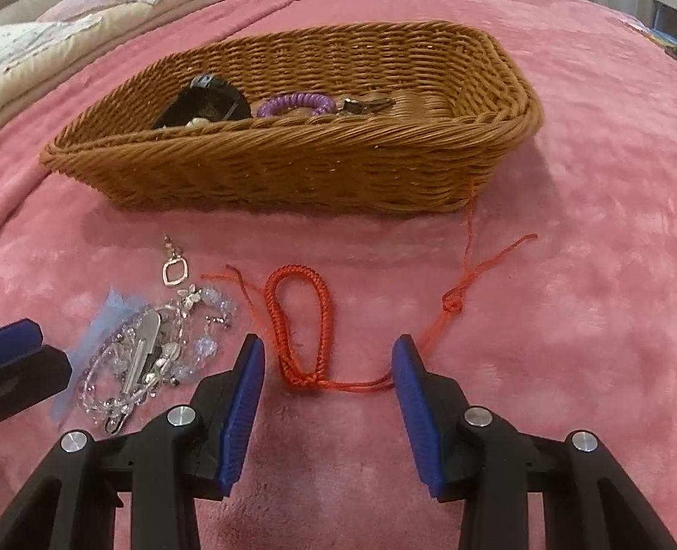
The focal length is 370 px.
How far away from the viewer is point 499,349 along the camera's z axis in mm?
123

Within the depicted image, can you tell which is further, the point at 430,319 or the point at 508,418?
the point at 430,319

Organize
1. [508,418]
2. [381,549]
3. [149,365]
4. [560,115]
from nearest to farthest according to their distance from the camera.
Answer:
[381,549]
[508,418]
[149,365]
[560,115]

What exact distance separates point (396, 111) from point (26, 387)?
256mm

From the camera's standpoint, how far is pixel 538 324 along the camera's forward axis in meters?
0.13

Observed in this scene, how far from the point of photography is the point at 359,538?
0.290 ft

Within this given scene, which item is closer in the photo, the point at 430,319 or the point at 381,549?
the point at 381,549

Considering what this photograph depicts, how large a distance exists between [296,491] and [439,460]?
0.179 feet

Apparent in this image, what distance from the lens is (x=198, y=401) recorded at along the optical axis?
85mm

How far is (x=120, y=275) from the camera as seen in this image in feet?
0.57

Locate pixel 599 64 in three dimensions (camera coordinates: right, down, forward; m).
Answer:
(0.323, -0.252, 0.314)

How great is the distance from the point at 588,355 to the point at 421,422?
8.1cm

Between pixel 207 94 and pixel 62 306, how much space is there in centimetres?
15.0

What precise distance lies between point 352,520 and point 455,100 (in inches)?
10.03

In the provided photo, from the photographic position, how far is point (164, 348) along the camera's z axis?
0.14 meters

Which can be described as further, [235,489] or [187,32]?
[187,32]

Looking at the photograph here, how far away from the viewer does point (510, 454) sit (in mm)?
65

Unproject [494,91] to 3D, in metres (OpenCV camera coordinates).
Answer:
(0.080, -0.092, 0.160)

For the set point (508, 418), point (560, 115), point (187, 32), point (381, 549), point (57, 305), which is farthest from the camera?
point (187, 32)

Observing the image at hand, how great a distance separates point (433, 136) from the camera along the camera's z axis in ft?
0.39

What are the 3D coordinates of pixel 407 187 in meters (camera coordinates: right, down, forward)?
(0.030, -0.038, 0.156)

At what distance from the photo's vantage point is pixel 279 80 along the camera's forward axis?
27.4cm

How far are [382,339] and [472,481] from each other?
73 millimetres
